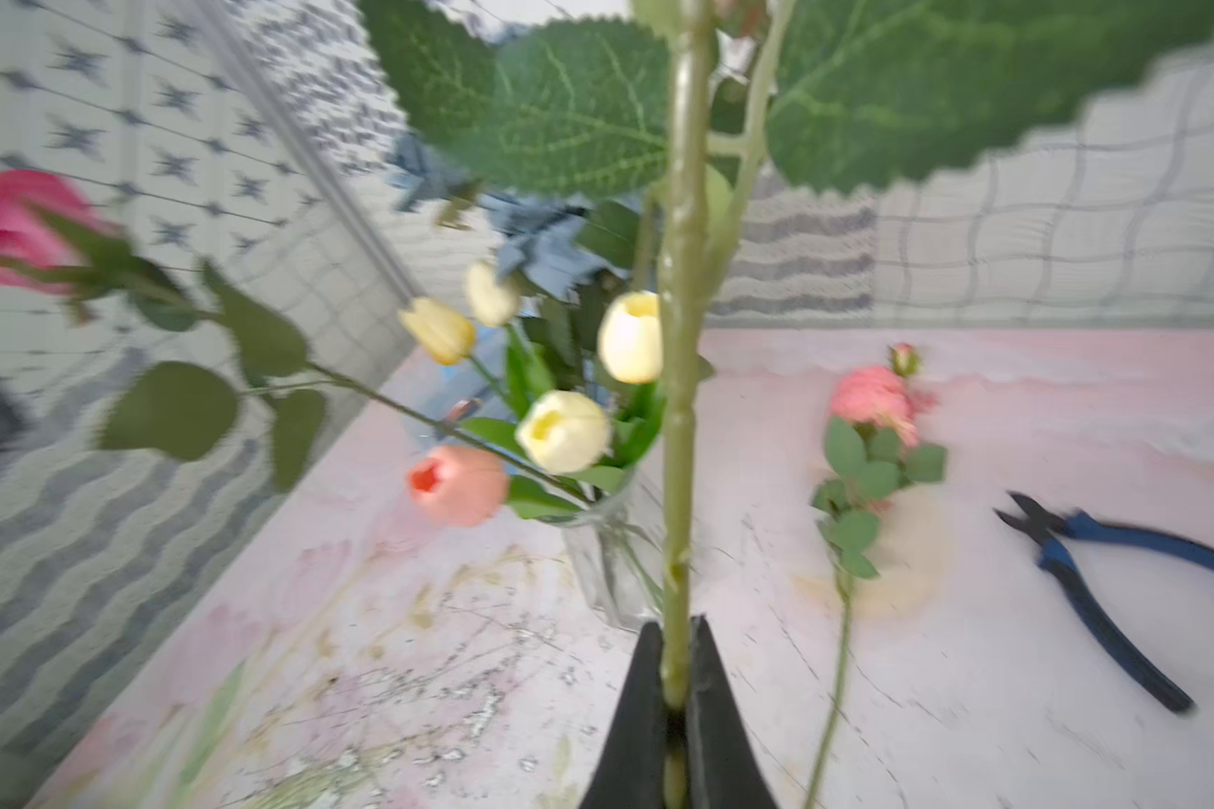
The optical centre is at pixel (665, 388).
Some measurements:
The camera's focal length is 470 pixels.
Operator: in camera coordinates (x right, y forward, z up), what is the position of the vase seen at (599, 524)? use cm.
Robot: (-4.6, 32.8, -9.4)
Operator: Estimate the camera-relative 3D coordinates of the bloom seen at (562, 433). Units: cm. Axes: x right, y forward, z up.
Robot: (-4.1, 18.9, -2.0)
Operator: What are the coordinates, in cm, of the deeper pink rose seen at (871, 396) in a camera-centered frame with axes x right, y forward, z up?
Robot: (18.8, 43.1, -1.4)
